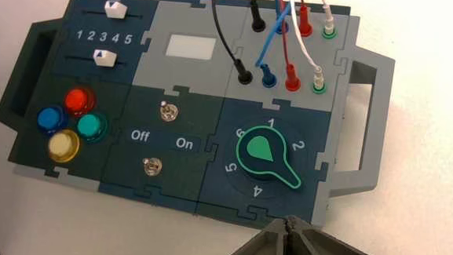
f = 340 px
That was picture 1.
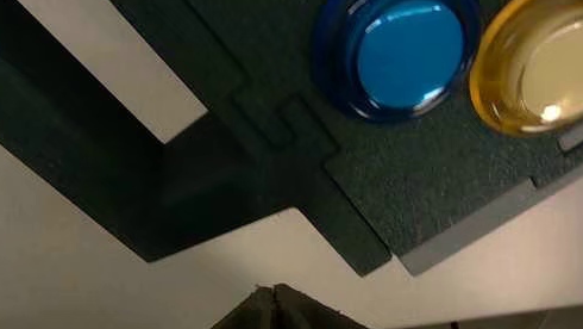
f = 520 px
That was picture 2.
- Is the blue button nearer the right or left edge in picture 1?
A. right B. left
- B. left
